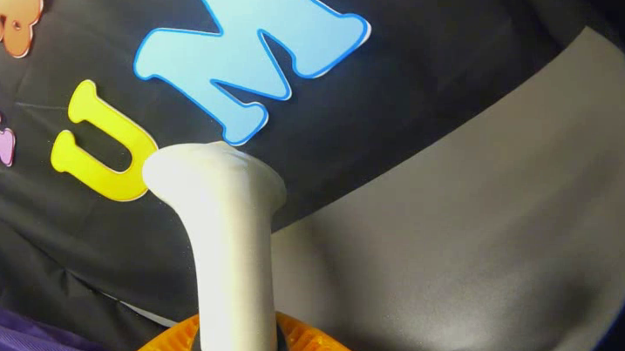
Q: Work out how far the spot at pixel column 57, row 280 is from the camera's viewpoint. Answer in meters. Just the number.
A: 0.659
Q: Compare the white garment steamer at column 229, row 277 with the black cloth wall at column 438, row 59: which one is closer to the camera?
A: white garment steamer
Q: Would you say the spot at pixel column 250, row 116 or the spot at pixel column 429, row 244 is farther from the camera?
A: spot at pixel column 250, row 116
